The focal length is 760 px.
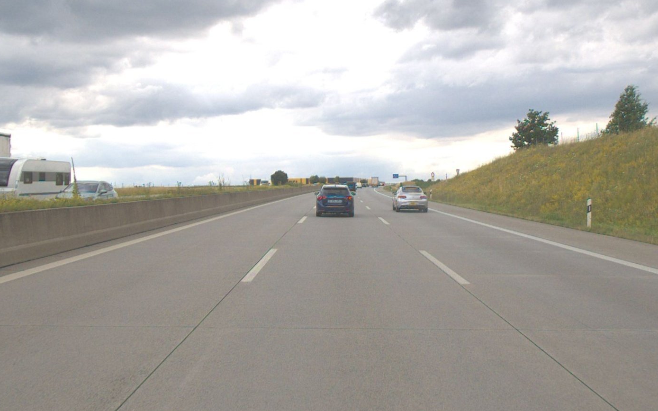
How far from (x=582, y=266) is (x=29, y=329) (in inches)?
404

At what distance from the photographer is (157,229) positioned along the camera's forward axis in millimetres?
25069

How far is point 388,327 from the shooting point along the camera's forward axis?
27.5ft

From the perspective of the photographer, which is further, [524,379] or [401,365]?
[401,365]

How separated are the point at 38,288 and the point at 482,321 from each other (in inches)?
254

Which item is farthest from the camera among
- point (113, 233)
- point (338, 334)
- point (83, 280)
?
point (113, 233)

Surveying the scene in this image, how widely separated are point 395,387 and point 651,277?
861 centimetres

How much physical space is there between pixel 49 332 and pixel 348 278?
557 centimetres

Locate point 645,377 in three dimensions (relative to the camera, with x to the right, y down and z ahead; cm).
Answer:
(255, 132, 613)

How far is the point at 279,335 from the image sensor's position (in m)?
7.87

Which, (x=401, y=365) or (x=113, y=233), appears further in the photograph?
(x=113, y=233)

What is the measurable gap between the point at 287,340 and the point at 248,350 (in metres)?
0.57

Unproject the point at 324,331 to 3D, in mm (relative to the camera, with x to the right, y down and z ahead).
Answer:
(-44, 1252, 8062)

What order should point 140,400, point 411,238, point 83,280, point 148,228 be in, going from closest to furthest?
1. point 140,400
2. point 83,280
3. point 411,238
4. point 148,228

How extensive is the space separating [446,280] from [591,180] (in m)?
34.5

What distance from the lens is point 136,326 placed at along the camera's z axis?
8.36 metres

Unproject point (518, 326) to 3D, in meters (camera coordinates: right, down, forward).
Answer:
(2.07, 1.26, 8.36)

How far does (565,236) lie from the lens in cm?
2356

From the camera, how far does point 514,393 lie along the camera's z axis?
5697 mm

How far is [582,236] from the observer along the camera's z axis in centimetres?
2346

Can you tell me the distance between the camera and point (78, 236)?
58.0 feet

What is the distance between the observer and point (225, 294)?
1060cm

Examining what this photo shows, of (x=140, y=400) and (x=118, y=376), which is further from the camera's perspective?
(x=118, y=376)
